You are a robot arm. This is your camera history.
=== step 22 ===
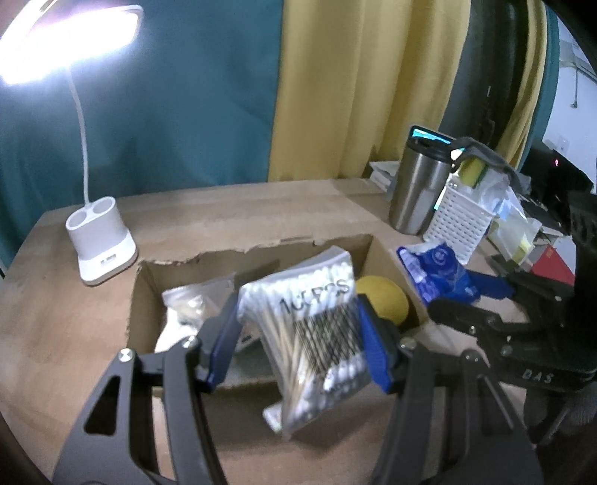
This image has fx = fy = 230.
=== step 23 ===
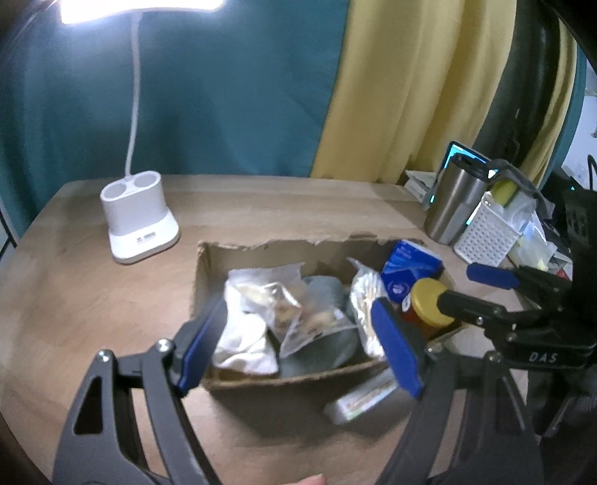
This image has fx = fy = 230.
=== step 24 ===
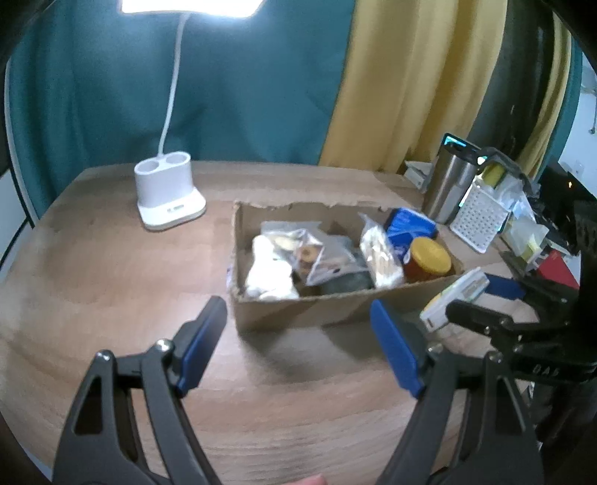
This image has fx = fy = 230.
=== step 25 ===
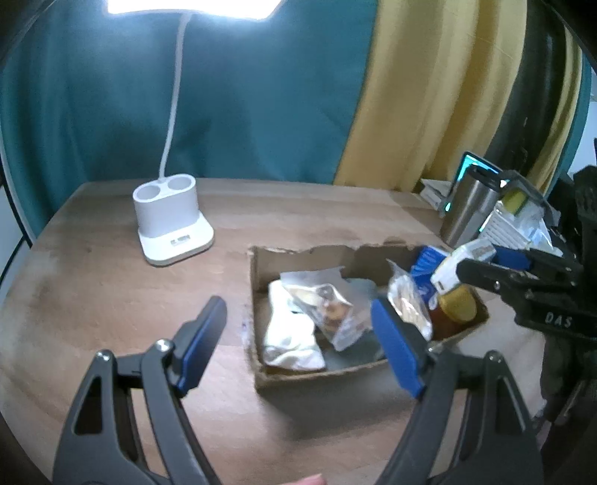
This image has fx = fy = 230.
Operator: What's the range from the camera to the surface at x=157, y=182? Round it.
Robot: 26 cm
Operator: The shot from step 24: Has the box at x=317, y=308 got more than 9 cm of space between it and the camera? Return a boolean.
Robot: true
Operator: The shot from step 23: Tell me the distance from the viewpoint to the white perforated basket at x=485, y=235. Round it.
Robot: 30 cm
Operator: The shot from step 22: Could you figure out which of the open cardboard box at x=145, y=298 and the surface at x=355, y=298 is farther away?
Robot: the open cardboard box at x=145, y=298
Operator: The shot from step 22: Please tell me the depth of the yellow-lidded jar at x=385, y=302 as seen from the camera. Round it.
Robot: 18 cm
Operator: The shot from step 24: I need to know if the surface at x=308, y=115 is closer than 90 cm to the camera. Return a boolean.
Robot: true
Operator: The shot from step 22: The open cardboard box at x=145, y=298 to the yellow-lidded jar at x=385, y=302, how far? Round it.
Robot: 22 cm
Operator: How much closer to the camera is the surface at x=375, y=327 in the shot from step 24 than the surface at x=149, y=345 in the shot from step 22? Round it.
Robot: 5 cm
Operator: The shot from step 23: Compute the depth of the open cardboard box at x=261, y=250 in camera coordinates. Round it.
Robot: 21 cm
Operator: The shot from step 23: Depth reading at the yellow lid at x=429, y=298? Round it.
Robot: 19 cm
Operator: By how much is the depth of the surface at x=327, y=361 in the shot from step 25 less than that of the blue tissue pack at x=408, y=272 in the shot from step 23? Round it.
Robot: 4 cm
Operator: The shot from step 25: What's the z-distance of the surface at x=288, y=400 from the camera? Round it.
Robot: 17 cm
